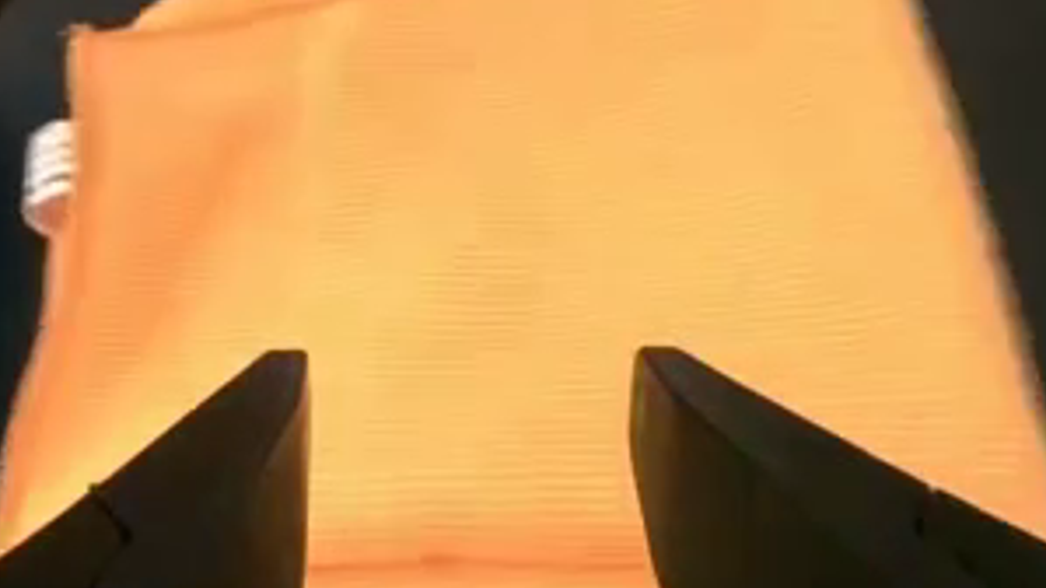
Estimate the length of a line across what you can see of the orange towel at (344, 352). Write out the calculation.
True size ≈ 20.1 cm
Edge pixels: (5, 454), (967, 167)
Size in the image = √((967 - 5)² + (454 - 167)²) = 1004 px
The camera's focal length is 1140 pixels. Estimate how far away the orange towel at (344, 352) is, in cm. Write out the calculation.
Depth = focal length × true size / size in the image = 1140 × 20.1 / 1004 = 22.8 cm
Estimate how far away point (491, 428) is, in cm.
20.9
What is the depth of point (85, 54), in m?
0.271
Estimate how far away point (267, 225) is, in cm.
25.1
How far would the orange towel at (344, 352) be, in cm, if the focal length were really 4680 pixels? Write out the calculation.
Depth = focal length × true size / size in the image = 4680 × 20.1 / 1004 = 93.7 cm
